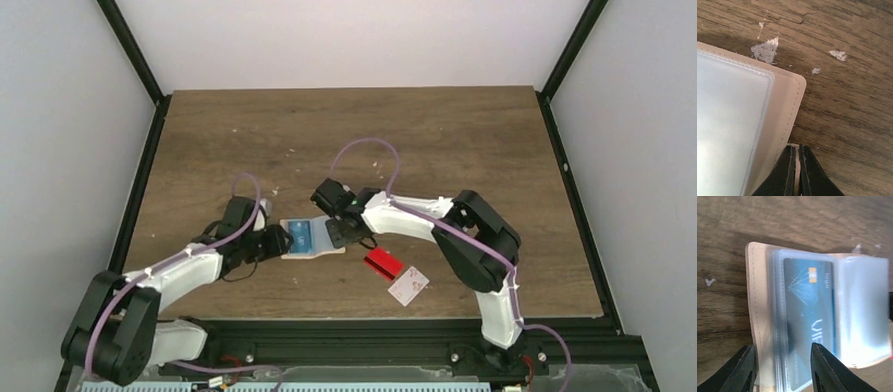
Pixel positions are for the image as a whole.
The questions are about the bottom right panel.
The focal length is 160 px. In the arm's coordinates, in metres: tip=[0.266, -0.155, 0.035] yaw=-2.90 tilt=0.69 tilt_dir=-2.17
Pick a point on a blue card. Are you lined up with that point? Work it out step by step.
Blue card: at (807, 319)
Where the gripper would land, going straight down: (776, 349)
Offset right in the picture ≈ 0.023 m
Offset up in the picture ≈ 0.018 m
Picture right, in the arm's axes = (cos(yaw), sin(yaw)) = (cos(-2.90), sin(-2.90)) = (-0.971, -0.239)
Picture up, in the arm's axes = (-sin(yaw), cos(yaw)) = (0.239, -0.971)
Move = offset right × picture right + offset up × picture up = 0.023 × (-0.971, -0.239) + 0.018 × (0.239, -0.971) = (-0.018, -0.023) m
Target = tip + move = (0.266, -0.155) + (-0.018, -0.023) = (0.248, -0.178) m
Length of the move = √((-0.018)² + (-0.023)²) = 0.029 m
Lined up (within 0.02 m)? 0.029 ≥ 0.02, so no
